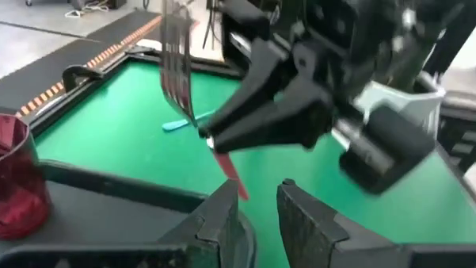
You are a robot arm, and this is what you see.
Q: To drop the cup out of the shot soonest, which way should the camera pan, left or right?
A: Right
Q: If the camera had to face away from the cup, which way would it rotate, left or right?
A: Right
